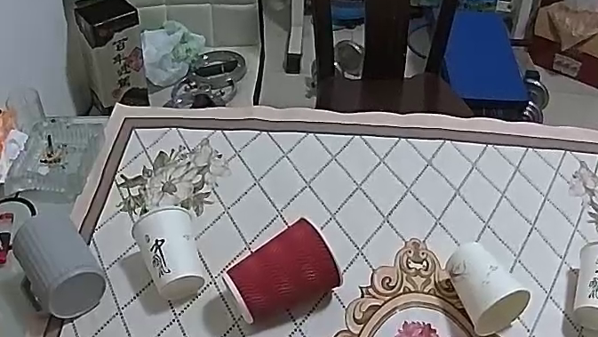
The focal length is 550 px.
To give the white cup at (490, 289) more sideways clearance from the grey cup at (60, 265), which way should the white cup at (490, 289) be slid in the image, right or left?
Right.
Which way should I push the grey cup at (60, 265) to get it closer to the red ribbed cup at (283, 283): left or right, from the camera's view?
Right.
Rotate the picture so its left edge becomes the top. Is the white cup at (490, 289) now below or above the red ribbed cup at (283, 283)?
Below.
